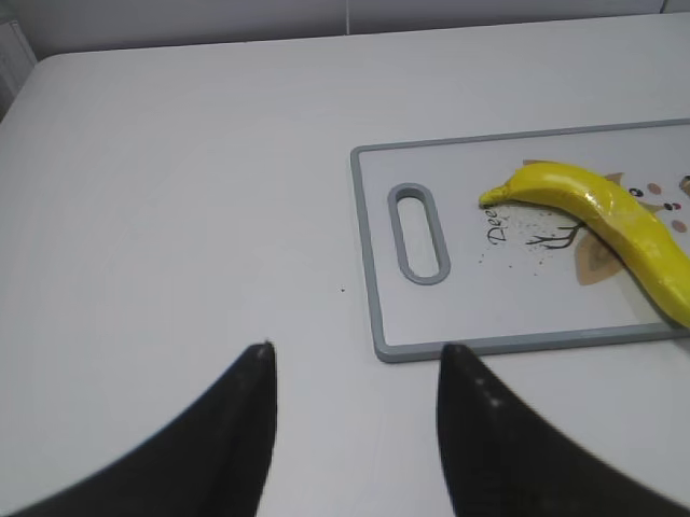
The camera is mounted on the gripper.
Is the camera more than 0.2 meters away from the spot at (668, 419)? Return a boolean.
true
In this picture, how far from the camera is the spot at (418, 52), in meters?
Close to 0.62 meters.
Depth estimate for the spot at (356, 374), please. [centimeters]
Close to 37 centimeters.
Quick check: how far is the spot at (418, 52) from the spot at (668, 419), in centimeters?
Approximately 46 centimeters.
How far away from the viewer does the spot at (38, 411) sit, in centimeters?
The spot at (38, 411) sits about 36 centimeters away.
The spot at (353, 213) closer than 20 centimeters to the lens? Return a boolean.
false
